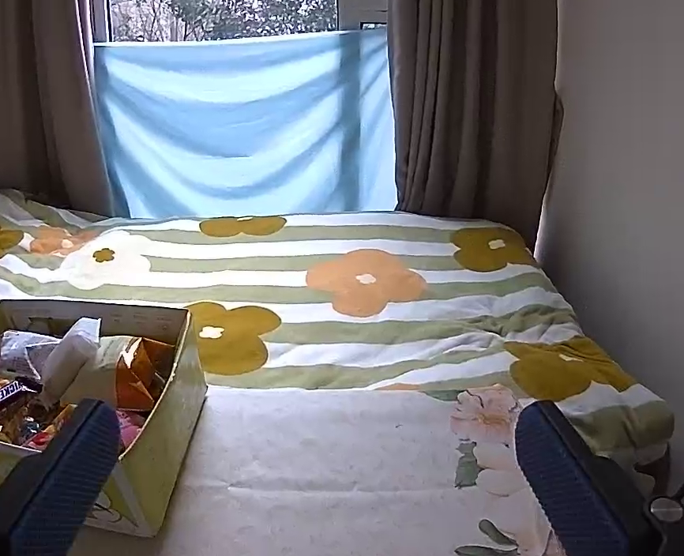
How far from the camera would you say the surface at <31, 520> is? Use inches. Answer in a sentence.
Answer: The range from the camera to the surface at <31, 520> is 2.7 inches.
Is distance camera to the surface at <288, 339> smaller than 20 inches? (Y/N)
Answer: N.
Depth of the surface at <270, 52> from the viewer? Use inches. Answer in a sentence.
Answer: In camera coordinates, the surface at <270, 52> has a depth of 56.6 inches.
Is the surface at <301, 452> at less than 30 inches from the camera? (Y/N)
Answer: Y.
